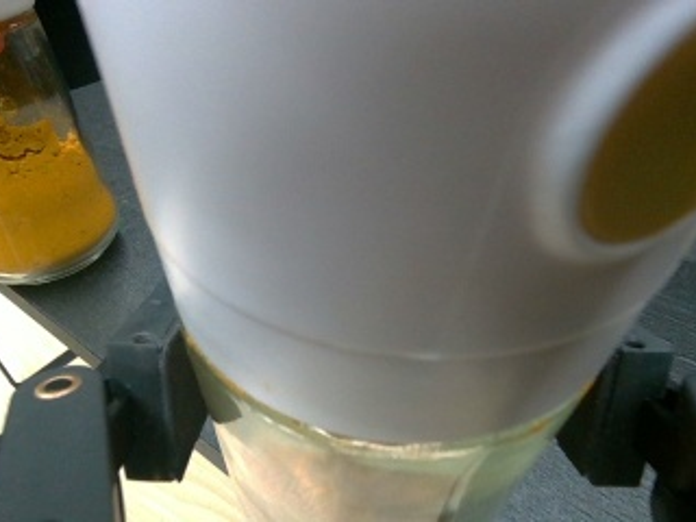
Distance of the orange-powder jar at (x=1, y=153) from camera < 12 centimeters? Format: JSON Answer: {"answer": false}
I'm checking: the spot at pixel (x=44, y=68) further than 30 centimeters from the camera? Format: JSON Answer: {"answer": false}
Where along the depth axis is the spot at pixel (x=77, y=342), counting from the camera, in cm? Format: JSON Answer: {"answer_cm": 17.7}
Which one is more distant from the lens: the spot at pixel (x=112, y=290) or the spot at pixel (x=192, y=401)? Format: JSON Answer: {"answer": "spot at pixel (x=112, y=290)"}
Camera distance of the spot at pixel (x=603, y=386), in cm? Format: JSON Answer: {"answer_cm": 7.8}
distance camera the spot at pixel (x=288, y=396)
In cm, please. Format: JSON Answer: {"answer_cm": 6.3}
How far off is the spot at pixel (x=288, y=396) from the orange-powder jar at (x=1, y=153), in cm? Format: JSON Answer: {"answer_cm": 16.3}
